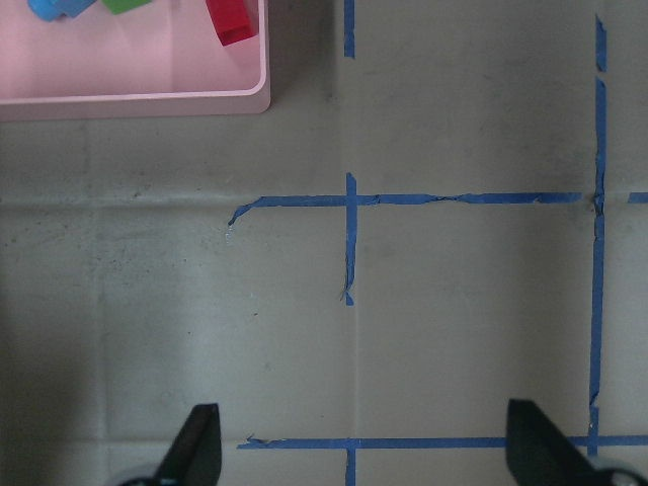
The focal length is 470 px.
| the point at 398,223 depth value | 45 centimetres |
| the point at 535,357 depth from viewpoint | 46 centimetres |
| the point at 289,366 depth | 46 centimetres |
